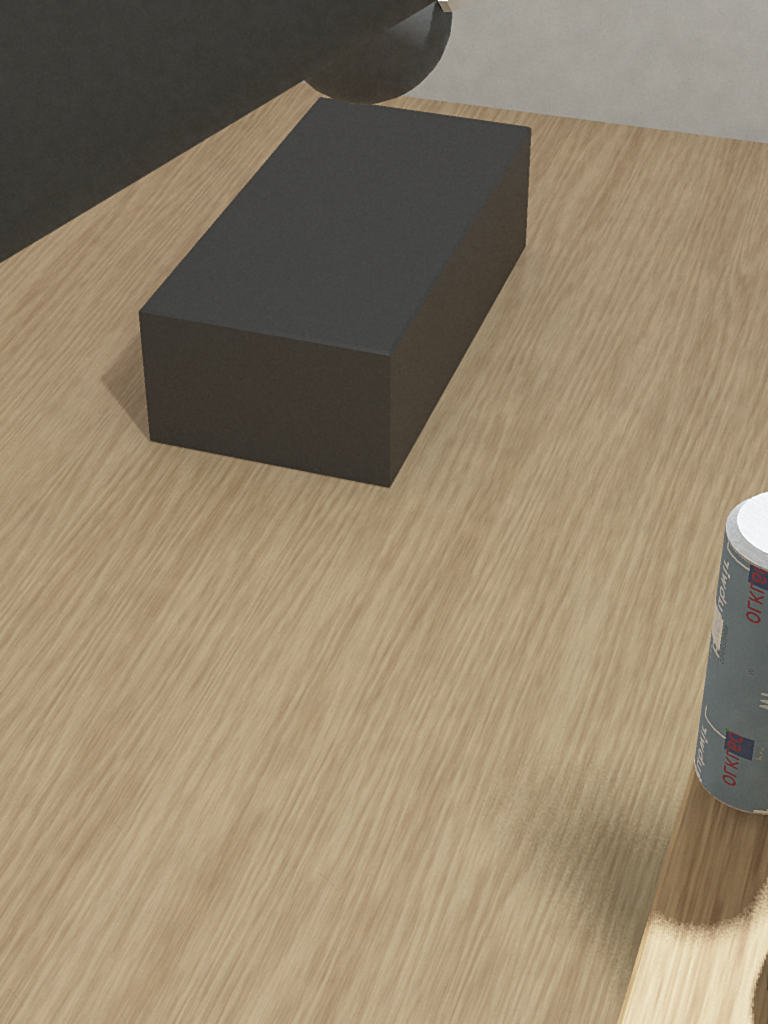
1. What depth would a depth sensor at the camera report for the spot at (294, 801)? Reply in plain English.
209.2 centimeters from the camera.
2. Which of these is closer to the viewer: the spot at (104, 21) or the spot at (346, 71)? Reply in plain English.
The closer one is the spot at (104, 21).
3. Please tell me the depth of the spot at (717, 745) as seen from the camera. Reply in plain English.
Close to 78.7 centimeters.
